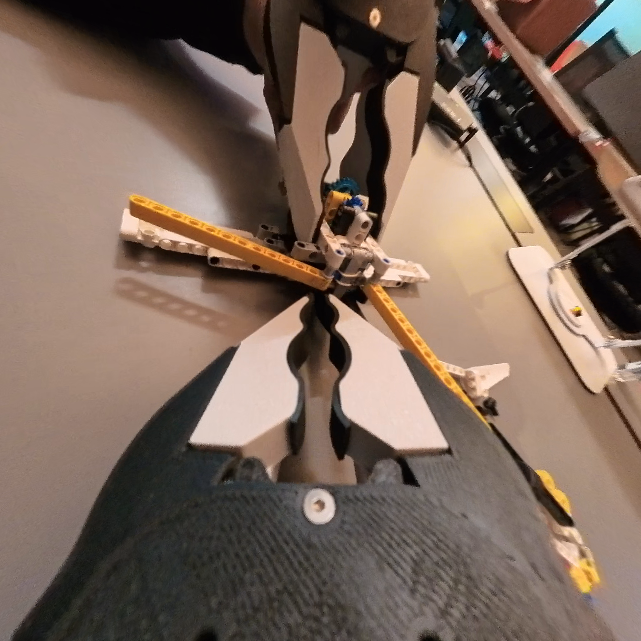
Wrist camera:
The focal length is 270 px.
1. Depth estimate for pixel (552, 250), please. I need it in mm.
515 millimetres
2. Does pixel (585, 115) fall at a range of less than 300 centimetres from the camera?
Yes
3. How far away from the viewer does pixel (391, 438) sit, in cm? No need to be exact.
7 centimetres
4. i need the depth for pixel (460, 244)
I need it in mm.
340 millimetres
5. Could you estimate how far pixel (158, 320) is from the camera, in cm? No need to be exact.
14 centimetres
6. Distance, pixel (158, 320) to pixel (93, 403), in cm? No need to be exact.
5 centimetres
